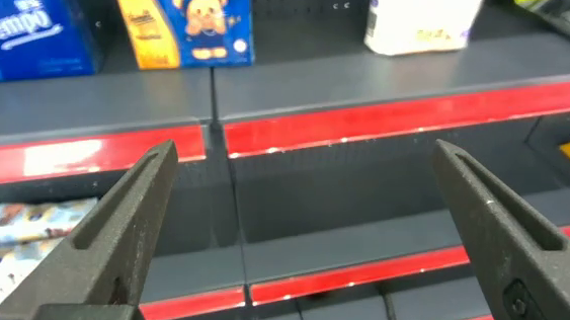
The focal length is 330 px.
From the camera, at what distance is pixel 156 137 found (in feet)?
1.19

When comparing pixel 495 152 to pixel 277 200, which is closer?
pixel 277 200

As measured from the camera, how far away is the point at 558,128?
0.99m

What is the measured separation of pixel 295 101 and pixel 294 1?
0.957ft

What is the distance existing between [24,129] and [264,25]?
1.299 feet

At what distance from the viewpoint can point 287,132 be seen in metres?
0.39

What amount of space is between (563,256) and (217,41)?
44.2cm

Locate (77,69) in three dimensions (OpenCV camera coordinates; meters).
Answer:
(-0.284, -0.124, 0.449)

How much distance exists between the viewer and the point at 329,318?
99.3 centimetres

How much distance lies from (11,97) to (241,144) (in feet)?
1.00

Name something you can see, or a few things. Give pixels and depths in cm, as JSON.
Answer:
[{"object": "white pack", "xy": [423, 14], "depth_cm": 46.5}]

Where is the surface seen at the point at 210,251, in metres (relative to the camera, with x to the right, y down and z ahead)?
(-0.163, 0.201, 0.717)

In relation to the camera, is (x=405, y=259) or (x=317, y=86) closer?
(x=317, y=86)

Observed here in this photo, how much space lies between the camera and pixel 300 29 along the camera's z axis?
0.58 meters

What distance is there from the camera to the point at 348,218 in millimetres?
786

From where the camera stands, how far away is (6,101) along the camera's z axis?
0.41 meters

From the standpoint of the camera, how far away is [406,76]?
0.45 metres

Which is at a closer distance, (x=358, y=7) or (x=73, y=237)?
(x=73, y=237)
